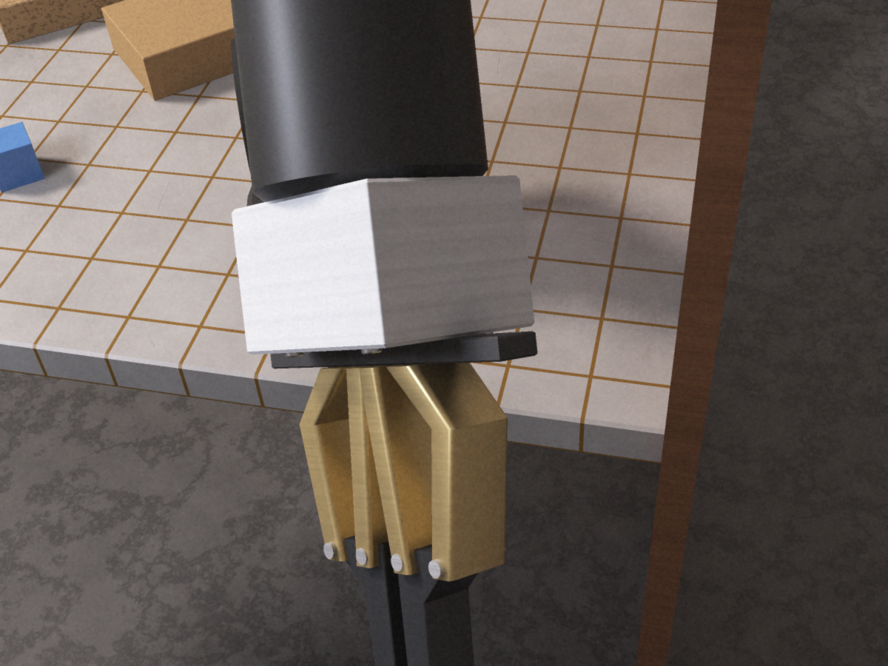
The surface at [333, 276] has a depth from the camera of 28.1 cm.
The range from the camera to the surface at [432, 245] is 28.0 cm.
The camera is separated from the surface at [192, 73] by 89.5 cm.
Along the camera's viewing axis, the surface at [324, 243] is 28.2 cm out.
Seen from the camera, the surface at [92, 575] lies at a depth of 164.7 cm.
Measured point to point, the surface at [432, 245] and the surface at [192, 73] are 67.0 cm apart.
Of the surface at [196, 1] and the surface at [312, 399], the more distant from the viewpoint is the surface at [196, 1].
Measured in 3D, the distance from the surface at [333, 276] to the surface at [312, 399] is 5.2 cm.
